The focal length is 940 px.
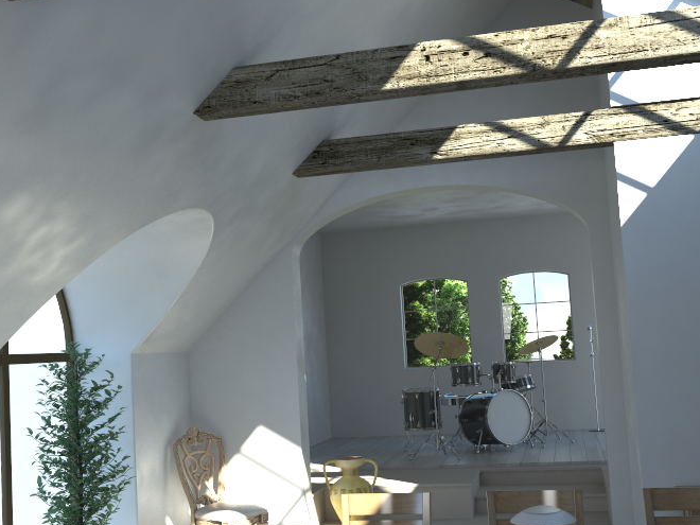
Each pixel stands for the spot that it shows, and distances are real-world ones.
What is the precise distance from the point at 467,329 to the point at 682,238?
6.89 m

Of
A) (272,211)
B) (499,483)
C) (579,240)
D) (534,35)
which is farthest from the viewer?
(579,240)

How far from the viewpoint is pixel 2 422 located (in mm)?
6518

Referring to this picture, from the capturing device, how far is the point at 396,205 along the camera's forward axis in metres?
11.3

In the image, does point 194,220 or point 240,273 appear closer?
point 194,220

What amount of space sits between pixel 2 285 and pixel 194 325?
3140 mm

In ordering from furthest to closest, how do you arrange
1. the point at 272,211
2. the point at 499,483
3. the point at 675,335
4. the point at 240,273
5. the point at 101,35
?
1. the point at 499,483
2. the point at 240,273
3. the point at 272,211
4. the point at 675,335
5. the point at 101,35

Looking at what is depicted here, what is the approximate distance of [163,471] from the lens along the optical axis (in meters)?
7.81

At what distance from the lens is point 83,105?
4335 mm

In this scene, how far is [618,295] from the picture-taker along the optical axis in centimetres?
737

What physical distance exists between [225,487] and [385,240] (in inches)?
231

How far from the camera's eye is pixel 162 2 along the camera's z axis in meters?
4.21

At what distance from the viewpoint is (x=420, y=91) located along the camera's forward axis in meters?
5.05

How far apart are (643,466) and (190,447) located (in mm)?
3967

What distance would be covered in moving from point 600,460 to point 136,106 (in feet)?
21.3

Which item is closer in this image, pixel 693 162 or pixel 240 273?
pixel 693 162

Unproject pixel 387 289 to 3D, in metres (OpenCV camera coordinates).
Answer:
(0.54, 0.38, 13.42)

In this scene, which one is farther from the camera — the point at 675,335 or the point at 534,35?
the point at 675,335

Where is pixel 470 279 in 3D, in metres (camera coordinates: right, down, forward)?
(1.68, 0.24, 13.18)

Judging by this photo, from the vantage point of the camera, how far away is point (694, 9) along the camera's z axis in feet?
15.3

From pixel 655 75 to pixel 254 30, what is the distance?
10.1 feet

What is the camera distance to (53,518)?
21.8 feet

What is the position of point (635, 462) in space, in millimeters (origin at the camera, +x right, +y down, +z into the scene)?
(2090, 1467, 6910)
